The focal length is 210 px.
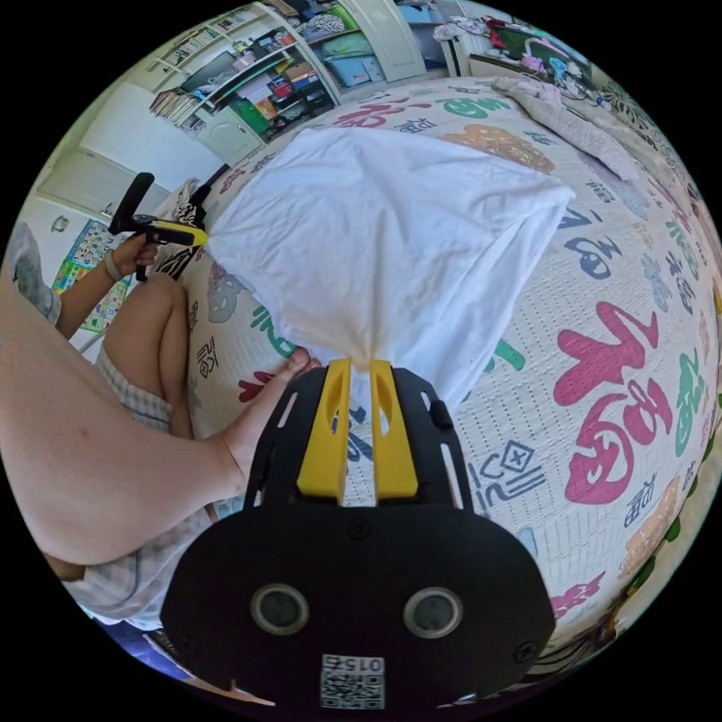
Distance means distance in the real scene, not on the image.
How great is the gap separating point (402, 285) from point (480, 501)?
0.20 metres

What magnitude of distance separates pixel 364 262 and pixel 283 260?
11.3 centimetres

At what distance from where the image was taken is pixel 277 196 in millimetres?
267

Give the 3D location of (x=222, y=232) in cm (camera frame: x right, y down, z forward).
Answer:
(-26.6, -26.1, 31.5)

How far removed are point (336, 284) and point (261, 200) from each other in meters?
0.27

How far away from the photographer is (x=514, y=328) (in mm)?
144

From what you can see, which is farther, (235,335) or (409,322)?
(235,335)

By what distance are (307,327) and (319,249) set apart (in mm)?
94

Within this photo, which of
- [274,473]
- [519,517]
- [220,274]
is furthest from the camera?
[220,274]

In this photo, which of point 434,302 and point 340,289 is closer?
point 434,302

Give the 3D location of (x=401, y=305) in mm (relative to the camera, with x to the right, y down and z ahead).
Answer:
(37, -53, 180)

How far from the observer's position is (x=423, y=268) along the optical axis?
0.578 feet

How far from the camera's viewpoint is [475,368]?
153 millimetres

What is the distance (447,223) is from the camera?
0.17m

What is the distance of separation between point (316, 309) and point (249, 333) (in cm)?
11.3

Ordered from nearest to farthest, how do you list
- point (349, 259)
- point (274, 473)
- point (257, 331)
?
point (274, 473)
point (349, 259)
point (257, 331)

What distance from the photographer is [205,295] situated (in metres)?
0.32

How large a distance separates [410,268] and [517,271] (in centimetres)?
9.8

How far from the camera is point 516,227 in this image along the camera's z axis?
14.6cm

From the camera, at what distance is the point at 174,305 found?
12.28 inches

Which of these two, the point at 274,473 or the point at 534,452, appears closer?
the point at 274,473

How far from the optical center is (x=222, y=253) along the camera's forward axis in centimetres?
29.0

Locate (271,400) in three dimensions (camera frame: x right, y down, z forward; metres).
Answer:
(-0.097, 0.038, 0.221)
